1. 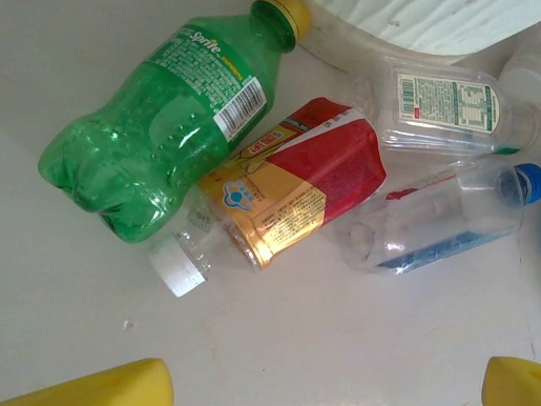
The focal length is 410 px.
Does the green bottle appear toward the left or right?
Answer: left
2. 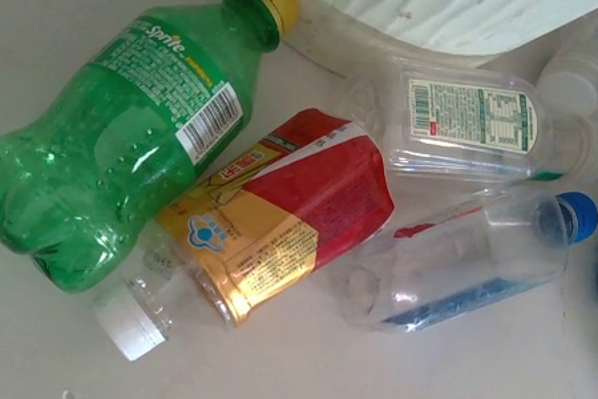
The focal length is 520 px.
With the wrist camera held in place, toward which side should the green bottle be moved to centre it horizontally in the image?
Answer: right
